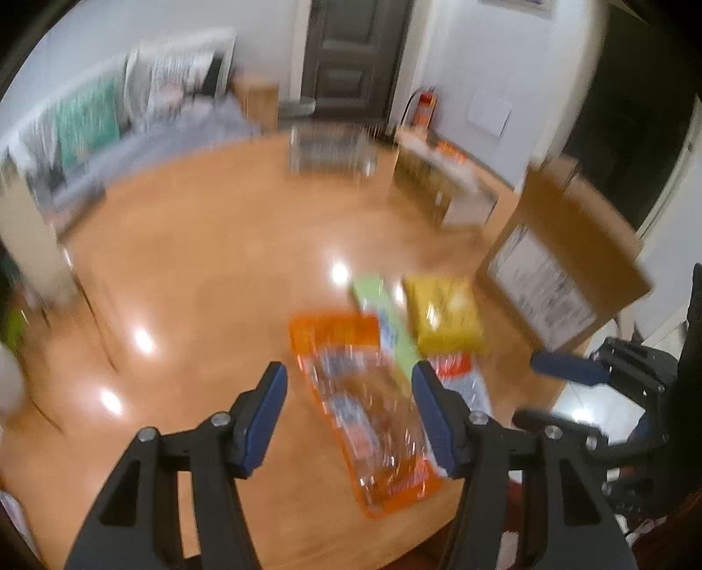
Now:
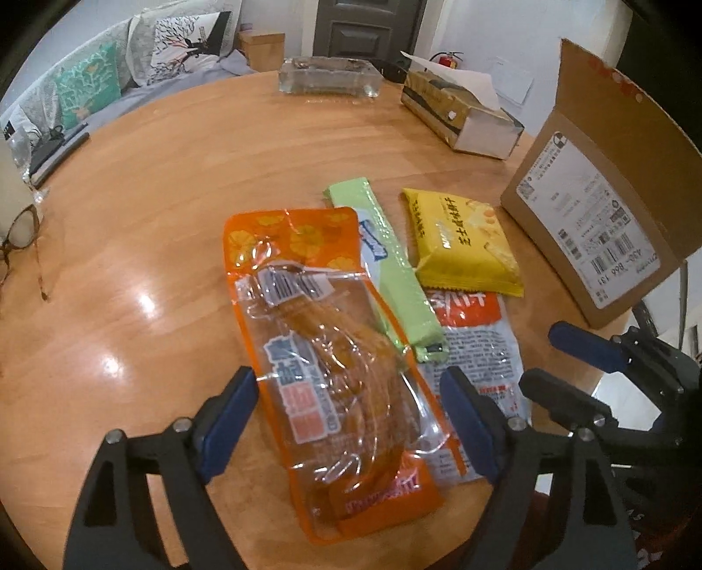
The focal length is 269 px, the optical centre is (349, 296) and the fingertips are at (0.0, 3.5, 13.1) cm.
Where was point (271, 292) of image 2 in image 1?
[329, 368]
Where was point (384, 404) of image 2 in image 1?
[403, 430]
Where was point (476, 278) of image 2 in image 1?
[456, 344]
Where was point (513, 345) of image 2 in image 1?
[482, 387]
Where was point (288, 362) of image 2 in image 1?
[345, 410]
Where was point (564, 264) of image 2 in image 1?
[524, 320]
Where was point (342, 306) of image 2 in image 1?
[373, 374]
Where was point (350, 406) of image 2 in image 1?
[384, 434]
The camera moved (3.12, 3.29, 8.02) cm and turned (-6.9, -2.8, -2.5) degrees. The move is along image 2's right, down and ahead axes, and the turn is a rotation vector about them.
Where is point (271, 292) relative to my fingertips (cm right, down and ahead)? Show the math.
Same point in image 1: (329, 368)
Lens distortion: small
Corrected for the turn = (329, 368) rotated by (6.9, 2.8, 2.5) degrees = (340, 333)
Shift in x = 340 - 271 = 69 px
Pixels from centre = 340 - 349 = -9 px
Depth = (focal length * move right - pixels from centre * move ahead) / shift = (269 * 3.12 - (-9) * 8.02) / 69 = (839.28 - (-72.18)) / 69 = 911.46 / 69 = 13.2 cm
Right of the camera: about -4.0 cm
Down from the camera: about -0.2 cm
From the fingertips = (right, down, depth) - fingertips = (-4.0, -0.2, 13.2) - (0.0, 3.5, 13.1) = (-4.0, -3.7, 0.1) cm
Is that point where the fingertips would close? no
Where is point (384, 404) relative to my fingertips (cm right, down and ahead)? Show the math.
Same point in image 1: (403, 430)
Lens distortion: too large to triangulate
Depth: about 11.5 cm
Right of the camera: about 1.6 cm
Down from the camera: about 4.9 cm
From the fingertips = (right, down, depth) - fingertips = (1.6, 4.9, 11.5) - (0.0, 3.5, 13.1) = (1.6, 1.4, -1.6) cm
Is that point where the fingertips would close? yes
